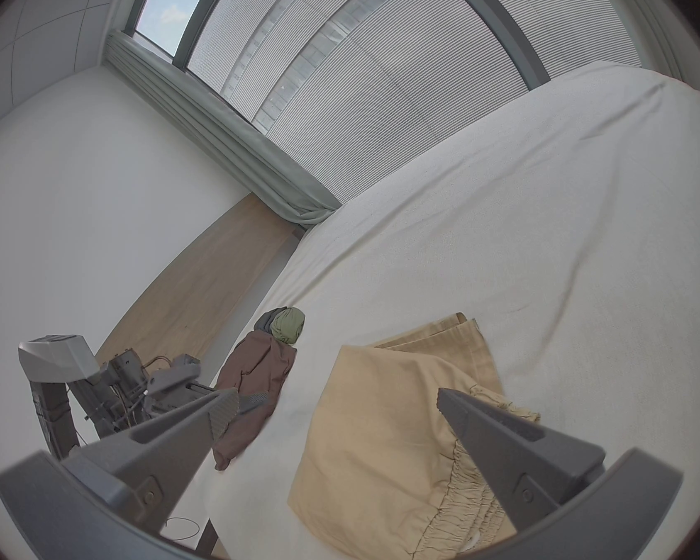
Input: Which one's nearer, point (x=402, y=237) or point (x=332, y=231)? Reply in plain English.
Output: Point (x=402, y=237) is closest.
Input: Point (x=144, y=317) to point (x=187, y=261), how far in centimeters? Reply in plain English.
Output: About 34.4 cm, straight-line.
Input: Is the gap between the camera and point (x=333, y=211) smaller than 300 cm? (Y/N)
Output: Y
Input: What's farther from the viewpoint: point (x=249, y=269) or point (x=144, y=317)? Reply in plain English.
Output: The more distant is point (x=249, y=269).
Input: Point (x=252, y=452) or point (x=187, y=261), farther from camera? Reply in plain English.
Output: It would be point (x=187, y=261).
